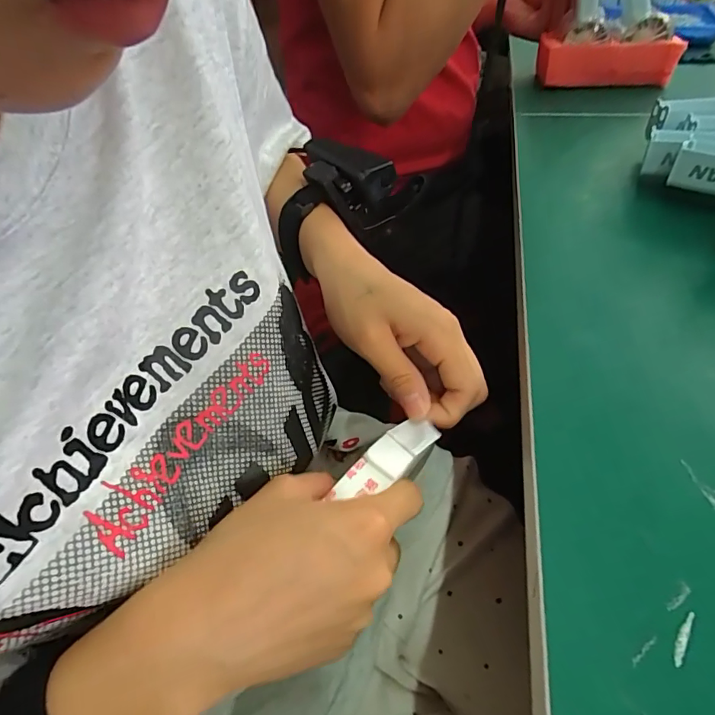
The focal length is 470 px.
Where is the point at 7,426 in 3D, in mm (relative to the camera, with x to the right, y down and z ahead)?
(-109, 21, 145)

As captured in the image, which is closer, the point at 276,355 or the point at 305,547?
the point at 305,547

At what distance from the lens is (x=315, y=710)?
28.3cm

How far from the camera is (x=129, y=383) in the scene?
184 mm

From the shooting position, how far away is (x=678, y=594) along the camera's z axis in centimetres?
16.6

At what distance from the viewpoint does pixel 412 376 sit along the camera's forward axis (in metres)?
0.252

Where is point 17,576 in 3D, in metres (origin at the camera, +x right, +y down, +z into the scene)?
(-0.108, 0.070, 0.149)

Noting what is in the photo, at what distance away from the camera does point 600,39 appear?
0.547 metres

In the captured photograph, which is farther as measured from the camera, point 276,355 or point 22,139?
point 276,355

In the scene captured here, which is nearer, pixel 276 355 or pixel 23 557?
pixel 23 557

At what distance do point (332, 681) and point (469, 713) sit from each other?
9.1 centimetres

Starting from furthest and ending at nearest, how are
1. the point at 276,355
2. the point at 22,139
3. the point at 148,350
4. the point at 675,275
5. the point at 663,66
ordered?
the point at 663,66
the point at 675,275
the point at 276,355
the point at 148,350
the point at 22,139

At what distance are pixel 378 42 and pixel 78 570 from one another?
475 mm

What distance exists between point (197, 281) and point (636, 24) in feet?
2.035

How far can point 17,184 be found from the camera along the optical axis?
5.79 inches

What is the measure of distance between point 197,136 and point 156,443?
13.0cm

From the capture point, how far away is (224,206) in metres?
0.206

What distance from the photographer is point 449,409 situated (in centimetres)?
25.0

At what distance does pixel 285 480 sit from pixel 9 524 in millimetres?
101

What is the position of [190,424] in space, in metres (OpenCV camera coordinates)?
(-0.073, 0.029, 0.203)

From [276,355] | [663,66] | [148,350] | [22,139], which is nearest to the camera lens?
[22,139]

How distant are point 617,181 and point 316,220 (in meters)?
0.359

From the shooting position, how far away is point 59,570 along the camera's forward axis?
158 millimetres
